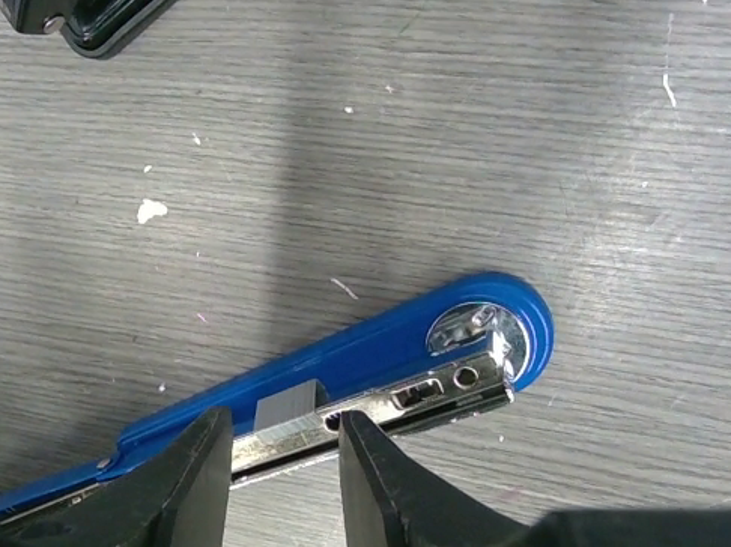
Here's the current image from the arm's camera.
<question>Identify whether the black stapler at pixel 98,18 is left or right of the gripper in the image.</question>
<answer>left</answer>
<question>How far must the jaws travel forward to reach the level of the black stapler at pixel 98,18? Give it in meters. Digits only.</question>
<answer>0.083</answer>
